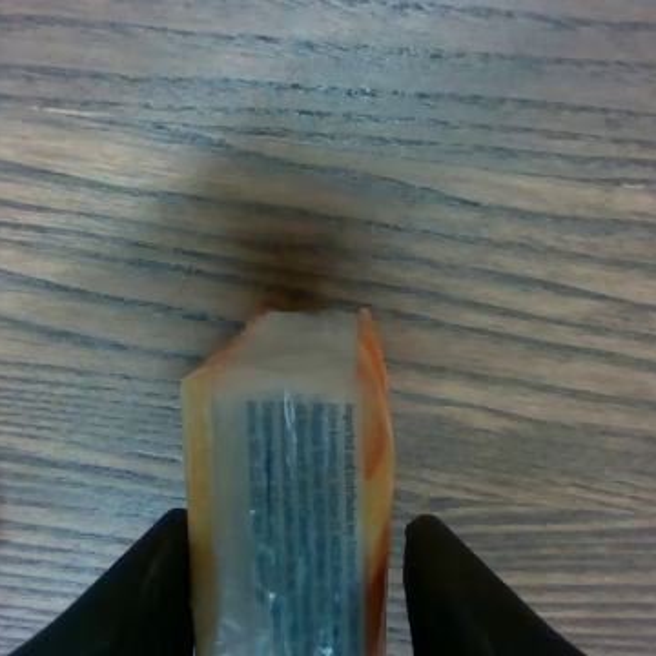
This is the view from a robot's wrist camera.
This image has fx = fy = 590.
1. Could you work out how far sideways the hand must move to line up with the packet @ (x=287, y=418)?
0.1 in left.
